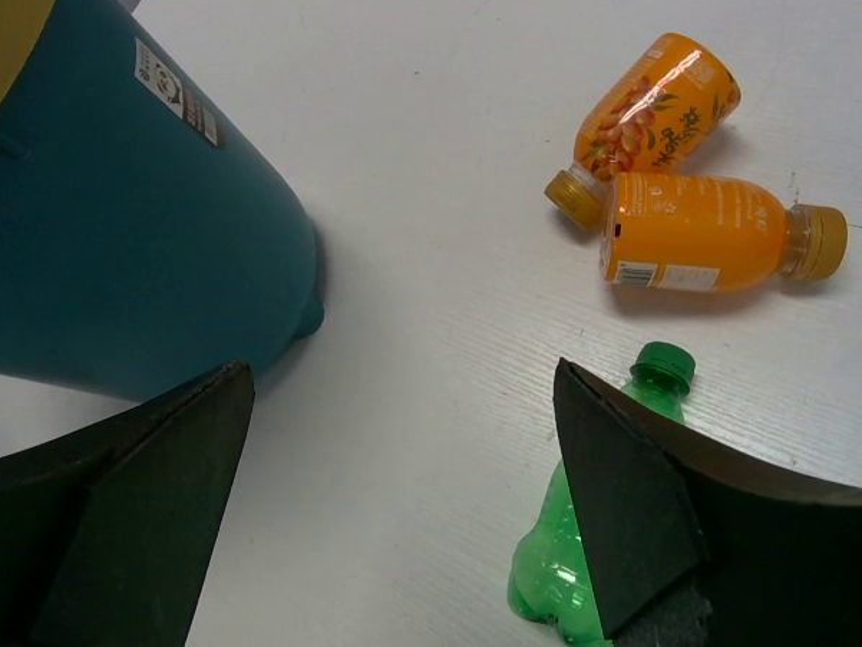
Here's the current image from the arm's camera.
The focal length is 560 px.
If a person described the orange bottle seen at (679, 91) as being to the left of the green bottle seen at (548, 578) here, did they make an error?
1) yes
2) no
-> 1)
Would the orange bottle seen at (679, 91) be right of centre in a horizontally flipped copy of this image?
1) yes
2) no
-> 2)
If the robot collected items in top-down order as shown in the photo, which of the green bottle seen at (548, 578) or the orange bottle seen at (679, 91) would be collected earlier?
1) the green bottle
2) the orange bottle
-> 2)
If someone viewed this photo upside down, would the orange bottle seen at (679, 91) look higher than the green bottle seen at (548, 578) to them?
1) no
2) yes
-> 1)
